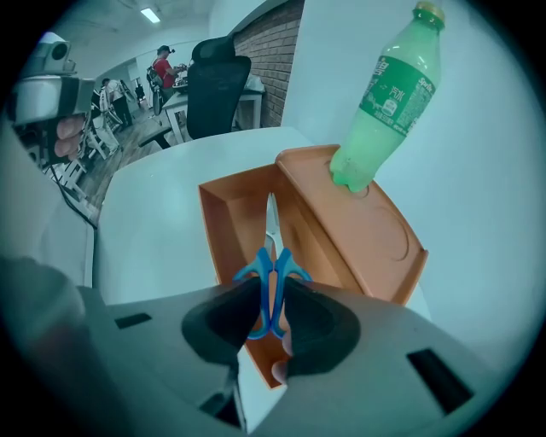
Question: please estimate depth for the spot at (255, 160)
No need to be exact.
Answer: The depth is 28 cm.

Question: What's the spatial distance between the spot at (204, 154) and the spot at (158, 245)? No need to be exact.
Answer: It's about 23 cm.

Question: Give me the depth of the spot at (169, 233). No need to be exact.
Answer: Close to 17 cm.

Question: From this vantage point, how far off is the spot at (314, 139)? No need to be exact.
Answer: That's 35 cm.

Question: which of the spot at (343, 117) and the spot at (341, 184) does the camera see from farther away
Answer: I think the spot at (343, 117).

Question: How far is the spot at (158, 245) from me, looking through this camera? No need to be exact.
Answer: Looks like 16 cm.

